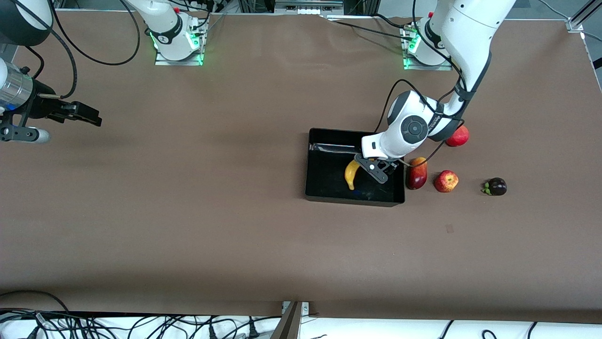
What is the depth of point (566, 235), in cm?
103.7
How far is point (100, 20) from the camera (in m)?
1.331
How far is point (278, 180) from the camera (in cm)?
110.0
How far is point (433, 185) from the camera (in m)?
1.089
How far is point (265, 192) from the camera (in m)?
1.088
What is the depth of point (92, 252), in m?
1.019
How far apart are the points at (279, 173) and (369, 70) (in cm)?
56.5
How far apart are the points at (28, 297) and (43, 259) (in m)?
0.118
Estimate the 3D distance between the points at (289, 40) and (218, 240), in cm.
85.1
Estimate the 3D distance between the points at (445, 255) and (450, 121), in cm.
47.3
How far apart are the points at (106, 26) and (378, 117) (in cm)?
121.6
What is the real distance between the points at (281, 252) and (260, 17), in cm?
98.2
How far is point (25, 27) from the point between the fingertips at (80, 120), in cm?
31.6
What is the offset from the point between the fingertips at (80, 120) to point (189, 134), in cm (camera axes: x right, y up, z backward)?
11.3, 1.1, -41.3
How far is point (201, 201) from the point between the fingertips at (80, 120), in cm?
44.4
